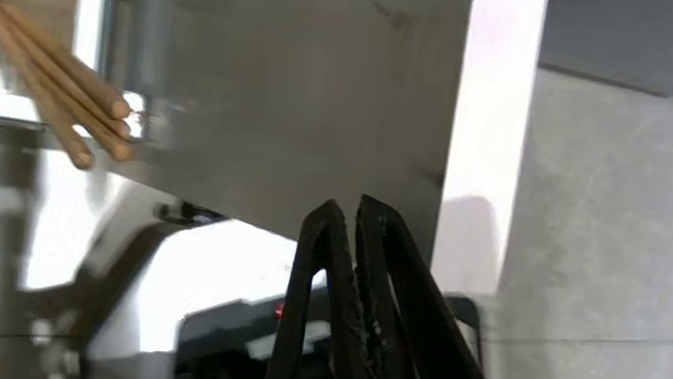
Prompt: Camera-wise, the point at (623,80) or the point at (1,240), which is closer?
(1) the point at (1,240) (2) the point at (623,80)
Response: (1) the point at (1,240)

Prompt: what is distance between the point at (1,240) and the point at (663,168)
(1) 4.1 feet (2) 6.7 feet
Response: (1) 4.1 feet

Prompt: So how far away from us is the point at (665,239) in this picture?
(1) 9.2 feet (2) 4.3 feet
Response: (2) 4.3 feet

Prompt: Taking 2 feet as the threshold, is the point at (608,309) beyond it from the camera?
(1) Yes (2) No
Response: (1) Yes

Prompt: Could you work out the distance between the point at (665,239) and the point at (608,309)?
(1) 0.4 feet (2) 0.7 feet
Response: (2) 0.7 feet

